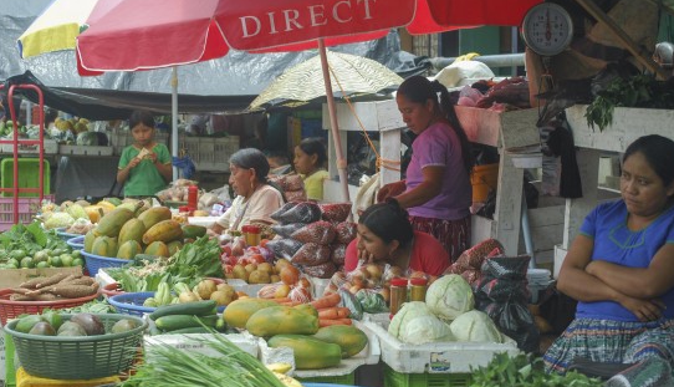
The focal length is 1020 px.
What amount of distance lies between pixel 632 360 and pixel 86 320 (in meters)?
2.42

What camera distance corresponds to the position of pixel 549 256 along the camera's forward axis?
678cm

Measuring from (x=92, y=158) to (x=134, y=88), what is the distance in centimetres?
130

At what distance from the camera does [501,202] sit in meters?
6.30

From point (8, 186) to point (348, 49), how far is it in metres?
4.55

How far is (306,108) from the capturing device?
1314 centimetres

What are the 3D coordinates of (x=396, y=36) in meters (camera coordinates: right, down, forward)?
(0.77, -2.05, 13.35)

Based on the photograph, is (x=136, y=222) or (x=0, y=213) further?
(x=0, y=213)

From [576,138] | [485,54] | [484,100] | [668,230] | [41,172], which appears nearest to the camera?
[668,230]

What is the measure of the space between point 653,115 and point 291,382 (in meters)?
2.16

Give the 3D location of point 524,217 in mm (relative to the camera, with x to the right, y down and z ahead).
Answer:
(1197, 151, 6520)

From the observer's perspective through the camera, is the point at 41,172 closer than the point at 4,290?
No

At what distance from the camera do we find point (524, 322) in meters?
4.87

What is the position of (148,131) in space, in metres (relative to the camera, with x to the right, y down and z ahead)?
(-2.11, -0.70, 11.45)

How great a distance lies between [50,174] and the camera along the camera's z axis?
1303 cm

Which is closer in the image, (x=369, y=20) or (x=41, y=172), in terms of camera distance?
(x=369, y=20)

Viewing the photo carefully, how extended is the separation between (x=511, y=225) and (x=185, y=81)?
7327mm

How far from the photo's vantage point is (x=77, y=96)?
475 inches

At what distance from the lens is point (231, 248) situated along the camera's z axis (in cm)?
736

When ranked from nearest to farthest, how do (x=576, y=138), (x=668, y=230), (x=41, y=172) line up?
(x=668, y=230), (x=576, y=138), (x=41, y=172)

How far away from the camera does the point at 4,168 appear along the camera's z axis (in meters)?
11.6

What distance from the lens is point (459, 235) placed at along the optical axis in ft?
22.5

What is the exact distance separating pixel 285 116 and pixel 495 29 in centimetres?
358
